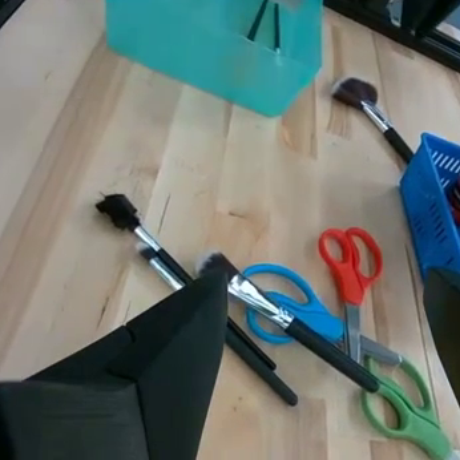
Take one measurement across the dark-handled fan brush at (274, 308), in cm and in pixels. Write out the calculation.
True size ≈ 13.3 cm
Endpoints: (202, 258), (377, 379)
Size in pixels = √((377 − 202)² + (379 − 258)²) = 213 px
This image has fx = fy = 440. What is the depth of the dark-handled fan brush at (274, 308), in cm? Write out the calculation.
Distance = focal length × true size / size in pixels = 440 × 13.3 / 213 = 27.5 cm
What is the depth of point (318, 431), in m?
0.260
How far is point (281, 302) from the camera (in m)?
0.291
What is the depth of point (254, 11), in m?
0.520
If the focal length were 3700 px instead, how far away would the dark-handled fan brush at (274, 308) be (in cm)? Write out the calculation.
Distance = focal length × true size / size in pixels = 3700 × 13.3 / 213 = 231.0 cm
